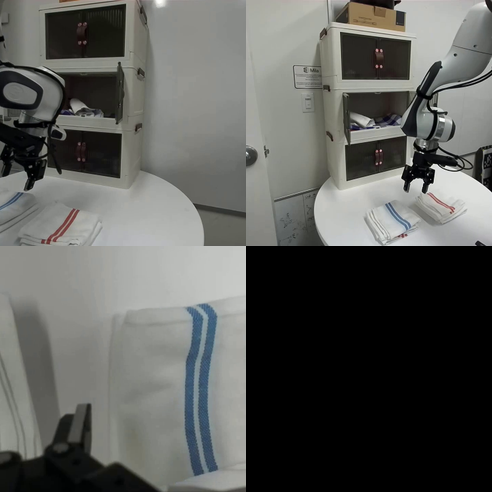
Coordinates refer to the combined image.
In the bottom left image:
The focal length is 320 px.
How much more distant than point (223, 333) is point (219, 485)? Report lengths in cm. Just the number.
9
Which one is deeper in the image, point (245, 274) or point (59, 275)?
point (245, 274)
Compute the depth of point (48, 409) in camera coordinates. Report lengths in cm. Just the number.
27
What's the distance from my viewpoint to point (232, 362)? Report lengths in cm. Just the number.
27
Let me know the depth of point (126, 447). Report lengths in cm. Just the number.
29
